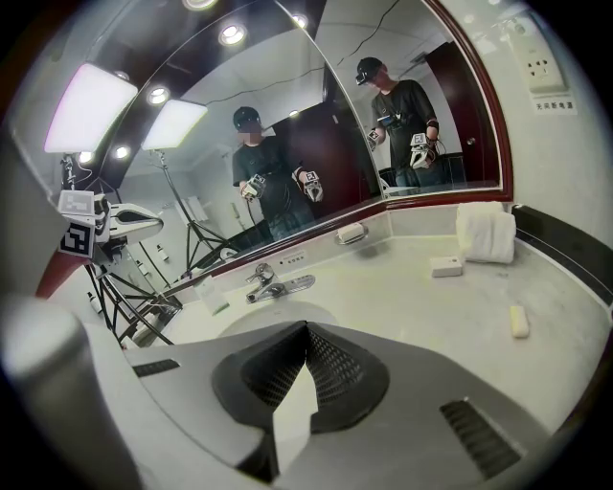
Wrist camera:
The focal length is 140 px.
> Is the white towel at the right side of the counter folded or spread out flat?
The white towel is folded.
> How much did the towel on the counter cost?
Can't tell from the photo
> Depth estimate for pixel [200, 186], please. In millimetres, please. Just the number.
1708
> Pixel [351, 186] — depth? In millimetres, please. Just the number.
1599
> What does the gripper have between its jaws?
A flat white object
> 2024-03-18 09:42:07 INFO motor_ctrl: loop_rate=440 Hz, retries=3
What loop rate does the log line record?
The log line records a loop rate of 440 Hz.
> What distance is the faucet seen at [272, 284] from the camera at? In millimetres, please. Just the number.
437
